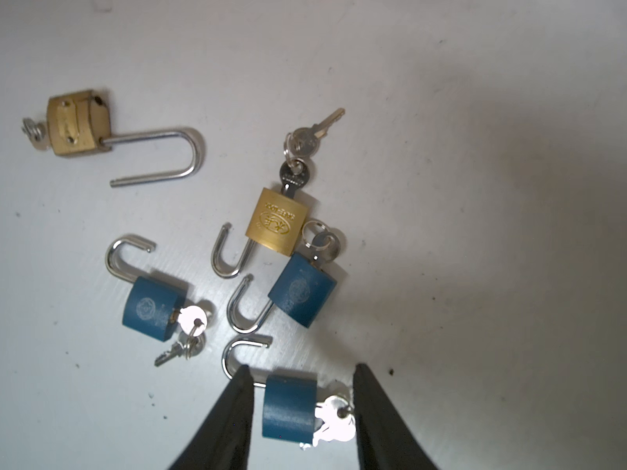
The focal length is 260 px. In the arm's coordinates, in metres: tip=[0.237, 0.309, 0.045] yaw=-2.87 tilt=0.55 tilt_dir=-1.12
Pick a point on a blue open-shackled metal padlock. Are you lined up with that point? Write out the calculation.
Blue open-shackled metal padlock: pixel (300, 291)
Where the gripper would land: (309, 342)
Error right in the image ≈ -0.002 m
Error up in the image ≈ 0.025 m
Image right, in the arm's axes = (cos(yaw), sin(yaw)) = (cos(-2.87), sin(-2.87)) = (-0.963, -0.268)
Image up, in the arm's axes = (-sin(yaw), cos(yaw)) = (0.268, -0.963)
Move = error right × image right + error up × image up = -0.002 × (-0.963, -0.268) + 0.025 × (0.268, -0.963) = (0.009, -0.024) m
New position = tip + move = (0.237, 0.309) + (0.009, -0.024) = (0.246, 0.285) m
Length of the move = √(0.009² + (-0.024)²) = 0.026 m
Lined up (within 0.02 m)? 0.026 ≥ 0.02, so no
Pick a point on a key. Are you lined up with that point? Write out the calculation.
Key: pixel (308, 136)
Where the gripper would land: (309, 342)
Error right in the image ≈ 0.001 m
Error up in the image ≈ 0.096 m
Image right, in the arm's axes = (cos(yaw), sin(yaw)) = (cos(-2.87), sin(-2.87)) = (-0.963, -0.268)
Image up, in the arm's axes = (-sin(yaw), cos(yaw)) = (0.268, -0.963)
Move = error right × image right + error up × image up = 0.001 × (-0.963, -0.268) + 0.096 × (0.268, -0.963) = (0.025, -0.093) m
New position = tip + move = (0.237, 0.309) + (0.025, -0.093) = (0.262, 0.216) m
Length of the move = √(0.025² + (-0.093)²) = 0.096 m
Lined up (within 0.02 m)? 0.096 ≥ 0.02, so no
